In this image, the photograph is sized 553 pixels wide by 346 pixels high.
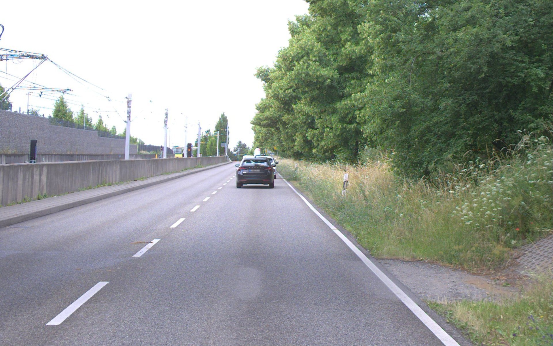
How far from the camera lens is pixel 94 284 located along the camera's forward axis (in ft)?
37.8

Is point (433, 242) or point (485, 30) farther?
point (485, 30)

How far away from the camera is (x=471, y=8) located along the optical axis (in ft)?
66.2

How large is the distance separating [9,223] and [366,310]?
481 inches

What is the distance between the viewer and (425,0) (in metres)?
21.7

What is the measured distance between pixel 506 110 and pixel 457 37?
12.8 ft

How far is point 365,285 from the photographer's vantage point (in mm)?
11677

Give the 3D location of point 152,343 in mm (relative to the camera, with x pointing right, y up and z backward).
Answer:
(-991, -1399, -7992)

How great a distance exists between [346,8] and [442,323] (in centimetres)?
3297

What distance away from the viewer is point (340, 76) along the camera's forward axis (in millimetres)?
39339

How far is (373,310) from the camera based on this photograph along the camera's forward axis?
9.87 meters

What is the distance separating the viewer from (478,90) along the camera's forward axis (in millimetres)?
22244

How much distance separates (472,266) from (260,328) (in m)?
6.55

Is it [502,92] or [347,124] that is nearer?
[502,92]

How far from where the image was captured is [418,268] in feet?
45.8

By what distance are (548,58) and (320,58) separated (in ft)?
64.6

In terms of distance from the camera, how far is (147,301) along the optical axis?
10.4 m

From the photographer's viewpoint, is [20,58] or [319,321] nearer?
[319,321]

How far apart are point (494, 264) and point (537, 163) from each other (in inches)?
230

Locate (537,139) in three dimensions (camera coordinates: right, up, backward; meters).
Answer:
(5.32, 0.60, -19.99)

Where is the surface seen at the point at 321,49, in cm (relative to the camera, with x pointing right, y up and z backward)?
(192, 485, -4014)

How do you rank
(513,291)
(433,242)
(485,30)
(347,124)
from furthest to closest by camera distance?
(347,124) > (485,30) > (433,242) > (513,291)

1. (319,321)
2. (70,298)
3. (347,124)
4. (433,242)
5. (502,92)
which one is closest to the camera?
(319,321)
